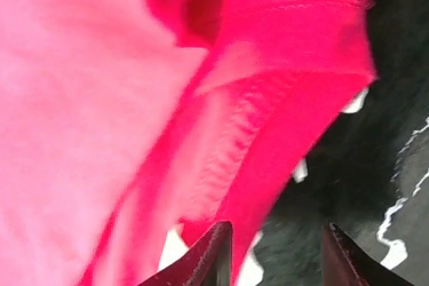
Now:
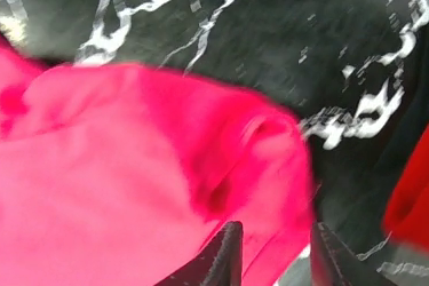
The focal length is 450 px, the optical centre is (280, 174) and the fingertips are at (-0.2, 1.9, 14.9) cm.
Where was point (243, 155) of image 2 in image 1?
out of view
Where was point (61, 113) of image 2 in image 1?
out of view
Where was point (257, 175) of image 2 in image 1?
out of view
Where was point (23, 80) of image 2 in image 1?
out of view
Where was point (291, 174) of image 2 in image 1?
out of view
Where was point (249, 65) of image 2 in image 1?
out of view
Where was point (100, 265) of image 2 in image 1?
[28, 142]
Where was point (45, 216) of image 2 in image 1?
out of view
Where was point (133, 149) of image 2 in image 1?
out of view
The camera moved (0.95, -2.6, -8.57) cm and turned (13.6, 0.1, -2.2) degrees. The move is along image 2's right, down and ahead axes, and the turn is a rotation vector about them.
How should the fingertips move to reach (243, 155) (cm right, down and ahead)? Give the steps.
Same point in image 1: out of view, so can't triangulate
Depth by eye ≈ 20.8 cm
Right of the camera = (x - centre x) × depth / focal length = (243 - 280) × 20.8 / 450 = -1.7 cm
Down from the camera = (y - centre y) × depth / focal length = (155 - 174) × 20.8 / 450 = -0.9 cm
Offset = (right, down, depth) - fingertips = (-1.7, -0.9, 20.8) - (-0.2, 1.9, 14.9) = (-1.5, -2.8, 5.9) cm
Between the fingers? no
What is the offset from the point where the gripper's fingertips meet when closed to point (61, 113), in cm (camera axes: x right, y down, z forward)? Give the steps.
Same point in image 1: out of view, so can't triangulate
Depth by eye ≈ 21.6 cm
Right of the camera = (x - centre x) × depth / focal length = (61 - 280) × 21.6 / 450 = -10.5 cm
Down from the camera = (y - centre y) × depth / focal length = (113 - 174) × 21.6 / 450 = -2.9 cm
Offset = (right, down, depth) - fingertips = (-10.5, -2.9, 21.6) - (-0.2, 1.9, 14.9) = (-10.3, -4.8, 6.7) cm
Between the fingers? no
